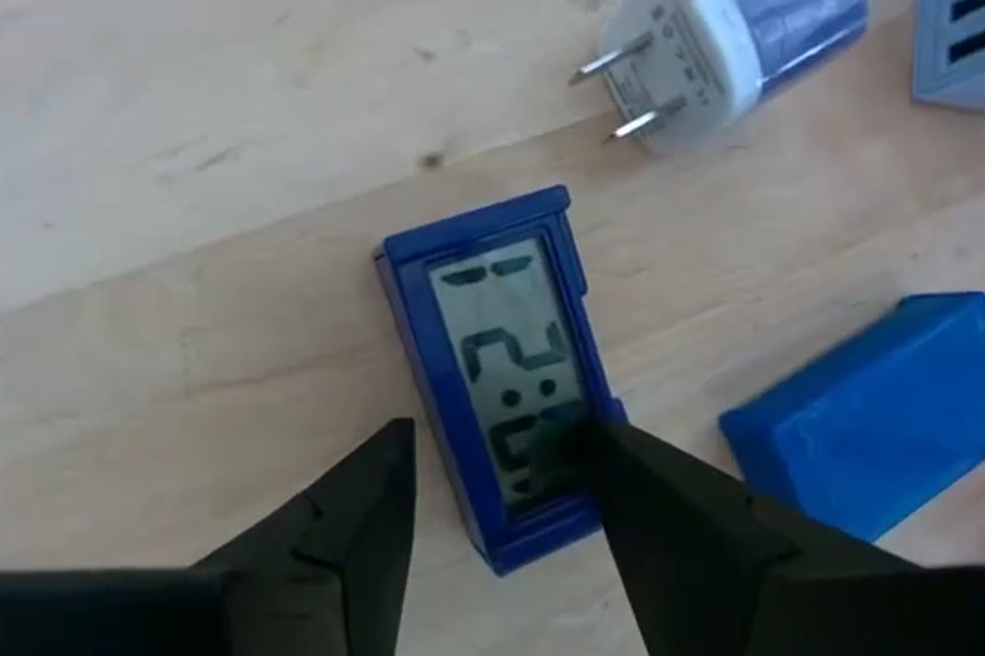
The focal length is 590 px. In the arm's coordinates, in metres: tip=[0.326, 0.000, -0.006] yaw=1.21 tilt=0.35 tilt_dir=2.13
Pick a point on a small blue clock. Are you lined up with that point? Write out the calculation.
Small blue clock: at (504, 394)
Spot straight below the gripper: (501, 436)
Error right in the image ≈ -0.003 m
Error up in the image ≈ 0.011 m
Image right, in the arm's axes = (cos(yaw), sin(yaw)) = (cos(1.21), sin(1.21)) = (0.353, 0.936)
Image up, in the arm's axes = (-sin(yaw), cos(yaw)) = (-0.936, 0.353)
Move = error right × image right + error up × image up = -0.003 × (0.353, 0.936) + 0.011 × (-0.936, 0.353) = (-0.011, 0.001) m
Goal = tip + move = (0.326, 0.000) + (-0.011, 0.001) = (0.315, 0.001) m
Distance to move = √((-0.011)² + 0.001²) = 0.011 m
Lined up (within 0.02 m)? 0.011 < 0.02, so yes
